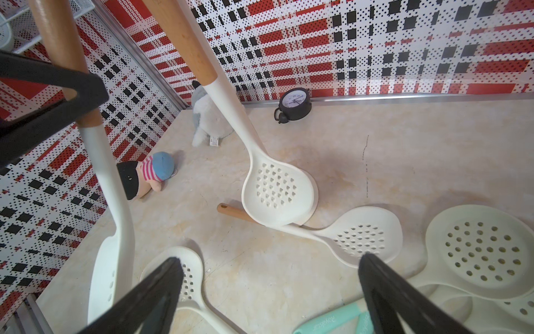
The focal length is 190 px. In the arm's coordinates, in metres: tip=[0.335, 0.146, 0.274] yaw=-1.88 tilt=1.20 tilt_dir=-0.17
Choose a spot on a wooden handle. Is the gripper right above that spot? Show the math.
Wooden handle: pixel (182, 31)
Going straight down, the gripper lands at: (326, 315)
Error right in the picture ~ -0.044 m
Error up in the picture ~ 0.138 m
Picture right, in the arm's axes = (cos(yaw), sin(yaw)) = (cos(-1.88), sin(-1.88)) = (-0.304, -0.953)
Picture up, in the arm's axes = (-sin(yaw), cos(yaw)) = (0.953, -0.304)
Move = error right * picture right + error up * picture up = -0.044 * (-0.304, -0.953) + 0.138 * (0.953, -0.304) = (0.145, 0.000) m
Goal = tip + move = (0.335, 0.146) + (0.145, 0.000) = (0.480, 0.146) m
Length of the move = sqrt(0.145**2 + 0.000**2) = 0.145 m
Lined up (within 0.02 m)? 0.145 >= 0.02, so no
